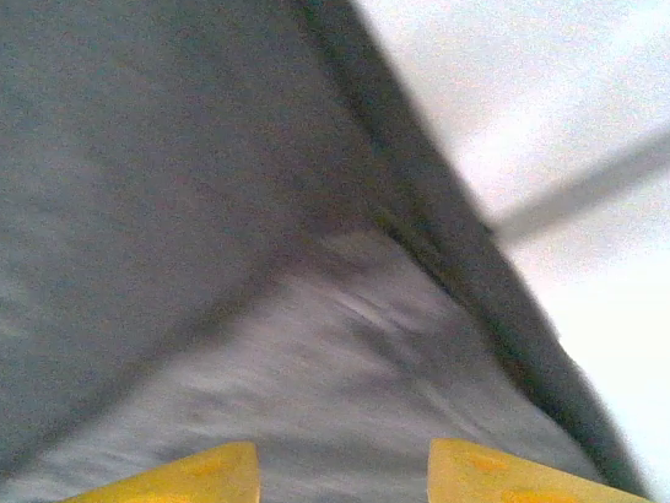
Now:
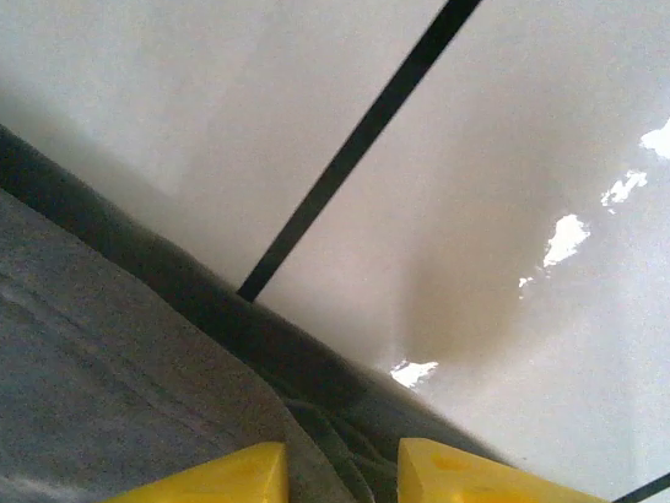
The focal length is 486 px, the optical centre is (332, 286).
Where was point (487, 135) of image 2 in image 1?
out of view
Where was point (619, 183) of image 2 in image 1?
out of view
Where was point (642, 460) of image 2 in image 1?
out of view
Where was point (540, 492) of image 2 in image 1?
on the gripper
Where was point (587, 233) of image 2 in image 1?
out of view
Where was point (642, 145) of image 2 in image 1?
out of view
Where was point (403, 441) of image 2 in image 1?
on the gripper
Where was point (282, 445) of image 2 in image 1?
on the gripper
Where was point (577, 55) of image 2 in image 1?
out of view
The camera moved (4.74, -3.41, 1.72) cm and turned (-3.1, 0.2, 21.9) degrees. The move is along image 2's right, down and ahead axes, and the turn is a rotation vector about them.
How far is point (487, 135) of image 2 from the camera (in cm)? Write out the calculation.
Match in image 1: out of view, so can't triangulate
Estimated depth ~ 7.8 cm
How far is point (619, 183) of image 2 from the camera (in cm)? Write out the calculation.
Match in image 1: out of view, so can't triangulate
Estimated depth ~ 7.8 cm
